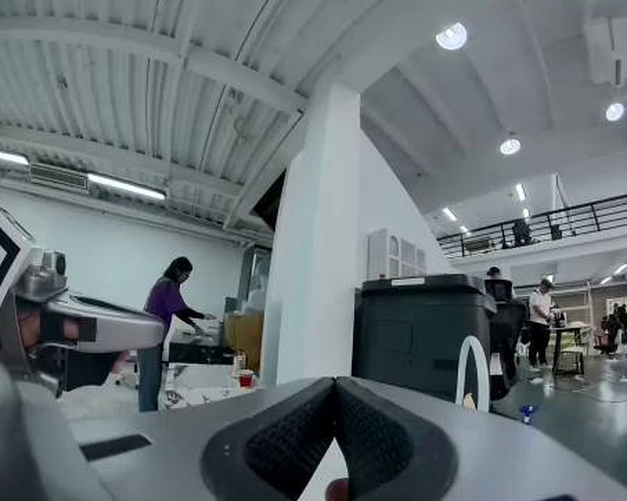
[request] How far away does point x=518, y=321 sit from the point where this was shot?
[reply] 0.99m
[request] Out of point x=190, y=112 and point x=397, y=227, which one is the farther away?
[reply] point x=397, y=227
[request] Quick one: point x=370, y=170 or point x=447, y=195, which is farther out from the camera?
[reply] point x=447, y=195
